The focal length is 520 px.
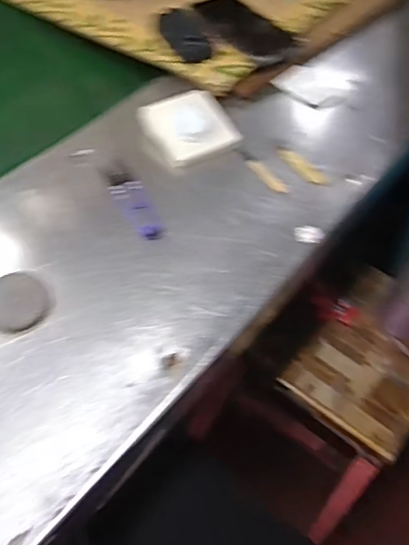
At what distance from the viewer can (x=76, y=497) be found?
368mm

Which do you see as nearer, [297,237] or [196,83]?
[297,237]

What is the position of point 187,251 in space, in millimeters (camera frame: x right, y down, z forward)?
(-17, -19, 502)

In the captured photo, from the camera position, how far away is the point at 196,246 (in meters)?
0.51

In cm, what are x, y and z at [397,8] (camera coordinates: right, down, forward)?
(29.4, -40.1, 81.2)

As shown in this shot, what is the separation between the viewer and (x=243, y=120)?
63.3 cm

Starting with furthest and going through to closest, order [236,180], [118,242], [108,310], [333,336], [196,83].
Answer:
[333,336], [196,83], [236,180], [118,242], [108,310]

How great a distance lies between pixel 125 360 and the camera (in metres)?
0.43

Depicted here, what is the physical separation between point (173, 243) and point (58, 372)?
6.42 inches

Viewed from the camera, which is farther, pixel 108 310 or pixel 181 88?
pixel 181 88

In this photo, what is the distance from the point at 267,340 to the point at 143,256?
1.008ft

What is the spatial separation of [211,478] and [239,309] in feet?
0.54

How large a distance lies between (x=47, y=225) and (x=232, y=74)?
29.2 centimetres

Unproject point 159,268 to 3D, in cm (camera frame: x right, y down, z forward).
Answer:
(-4.3, -0.3, 48.9)

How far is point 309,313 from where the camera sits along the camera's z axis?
2.498 ft

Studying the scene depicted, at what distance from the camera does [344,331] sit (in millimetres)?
772

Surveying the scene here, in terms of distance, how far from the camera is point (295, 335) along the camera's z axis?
0.76 m

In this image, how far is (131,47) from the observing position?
0.68m

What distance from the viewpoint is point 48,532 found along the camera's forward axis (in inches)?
13.93

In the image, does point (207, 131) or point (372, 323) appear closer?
point (207, 131)

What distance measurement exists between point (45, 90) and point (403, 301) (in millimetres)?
543

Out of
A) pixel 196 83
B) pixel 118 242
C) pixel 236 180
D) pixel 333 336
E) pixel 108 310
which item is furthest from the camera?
pixel 333 336

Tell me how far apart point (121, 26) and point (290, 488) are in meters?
0.94
